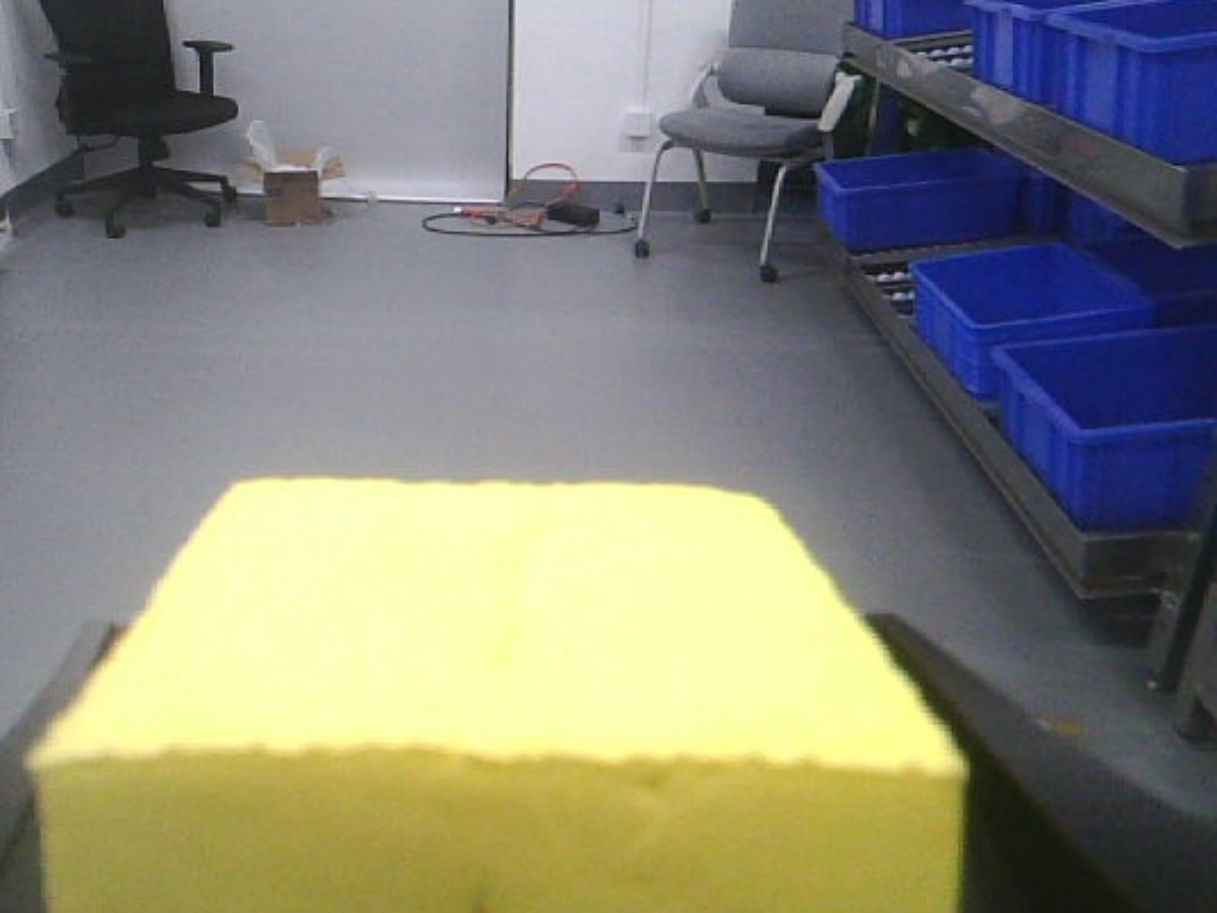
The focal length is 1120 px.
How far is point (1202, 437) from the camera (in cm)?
161.4
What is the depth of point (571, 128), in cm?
415.2
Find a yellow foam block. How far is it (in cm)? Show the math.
Pixel: (491, 702)
Edge pixels: (53, 725), (943, 725)
Span in pixels = 943 − 53 = 890 px
Real span ≈ 5.9 cm
Distance from the camera = focal length × real span ÷ span in pixels = 1120 × 5.9 ÷ 890 = 7.4 cm
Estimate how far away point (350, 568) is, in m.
0.09
